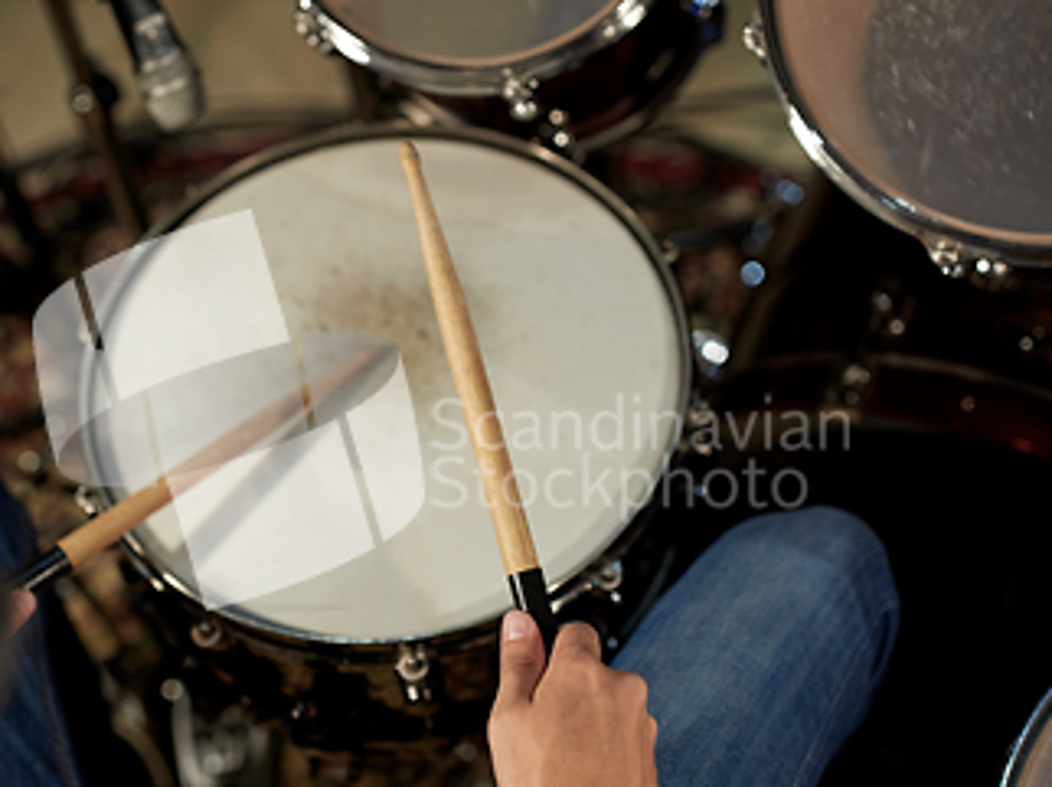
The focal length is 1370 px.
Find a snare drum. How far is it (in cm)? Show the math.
Position in the image: (543, 380)
Edge pixels: (321, 733), (530, 151)
Span in pixels = sqrt((530 - 321)**2 + (733 - 151)**2) = 618 px
Actual span ~ 36.0 cm
Distance = focal length * actual span / span in pixels = 1370 * 36.0 / 618 = 79.8 cm
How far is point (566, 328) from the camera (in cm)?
80.8
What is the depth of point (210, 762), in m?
1.110
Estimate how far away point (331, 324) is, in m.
0.820
